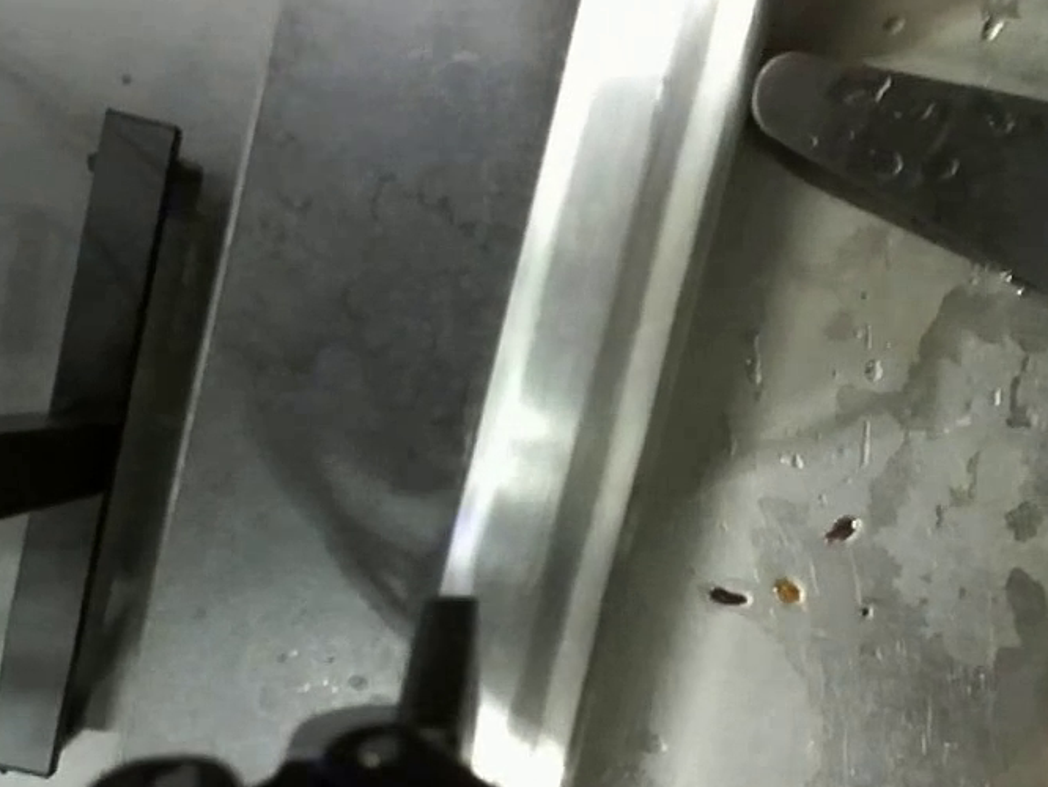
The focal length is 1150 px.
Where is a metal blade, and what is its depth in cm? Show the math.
Position in the image: (1028, 183)
Endpoints: (949, 246), (988, 92)
Size in pixels = √((988 − 949)² + (246 − 92)²) = 159 px
Physical size ≈ 4.7 cm
Depth = focal length × physical size / size in pixels = 1150 × 4.7 / 159 = 34.0 cm
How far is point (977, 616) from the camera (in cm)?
38.3
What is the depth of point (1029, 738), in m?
0.39
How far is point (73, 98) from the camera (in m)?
1.05
